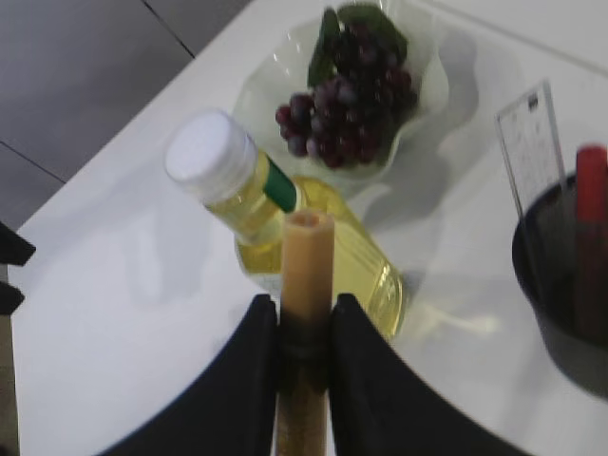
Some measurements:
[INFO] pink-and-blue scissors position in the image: no pink-and-blue scissors in view
[INFO] estimated depth of the stick at (306, 314): 103 mm
